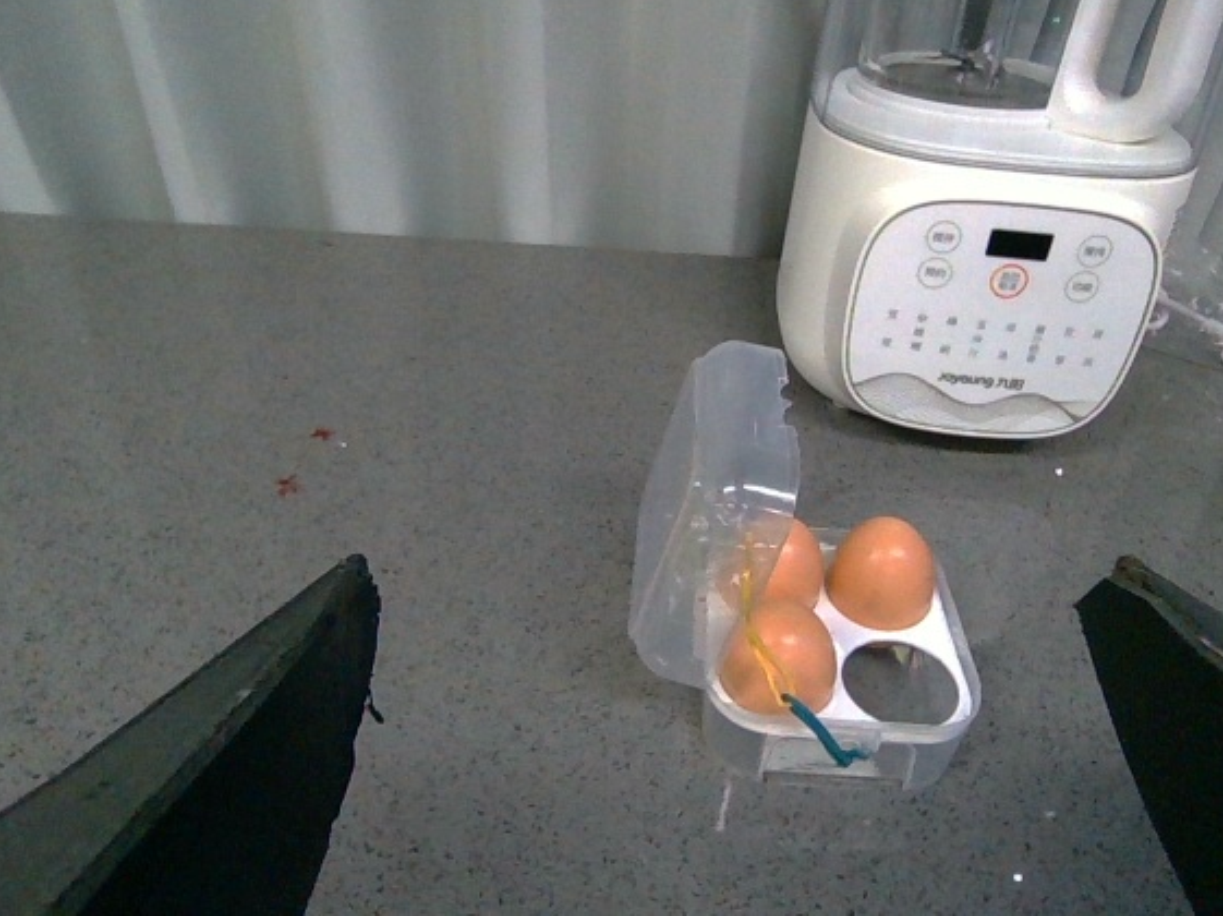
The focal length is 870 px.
How wide does the egg near <884, 565> measure?
A: 1.6in B: 0.8in
Answer: A
